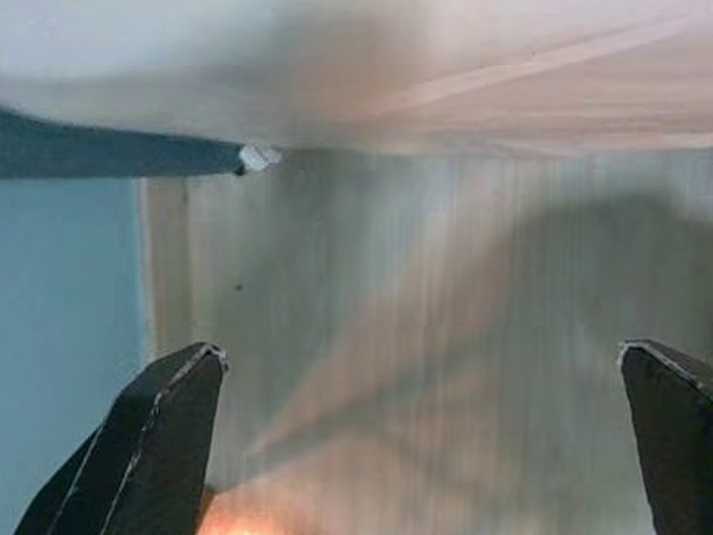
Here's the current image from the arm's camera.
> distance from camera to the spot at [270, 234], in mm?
685 millimeters
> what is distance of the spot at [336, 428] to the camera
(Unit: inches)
27.2 inches
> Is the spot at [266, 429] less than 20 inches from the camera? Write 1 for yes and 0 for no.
0
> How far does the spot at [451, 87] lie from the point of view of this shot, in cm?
21.1 centimeters
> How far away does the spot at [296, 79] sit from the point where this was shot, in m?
0.221 meters
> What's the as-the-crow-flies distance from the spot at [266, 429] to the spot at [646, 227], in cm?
43.6 centimeters
